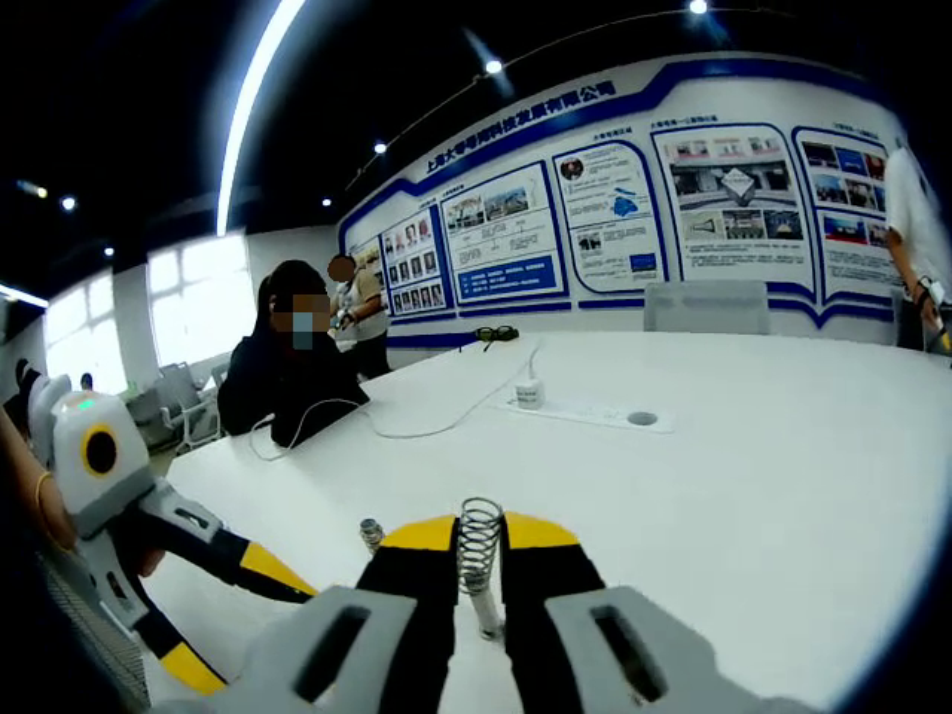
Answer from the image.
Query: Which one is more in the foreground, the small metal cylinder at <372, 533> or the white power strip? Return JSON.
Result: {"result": "small metal cylinder"}
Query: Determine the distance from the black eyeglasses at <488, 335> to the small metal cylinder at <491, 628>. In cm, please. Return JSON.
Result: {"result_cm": 97.6}
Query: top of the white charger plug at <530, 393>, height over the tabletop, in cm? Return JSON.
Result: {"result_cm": 4.2}
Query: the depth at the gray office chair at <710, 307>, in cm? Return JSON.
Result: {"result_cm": 74.3}
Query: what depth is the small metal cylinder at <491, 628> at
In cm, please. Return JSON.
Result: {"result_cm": 13.2}
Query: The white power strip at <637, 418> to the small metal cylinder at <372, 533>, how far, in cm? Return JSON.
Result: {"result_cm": 33.9}
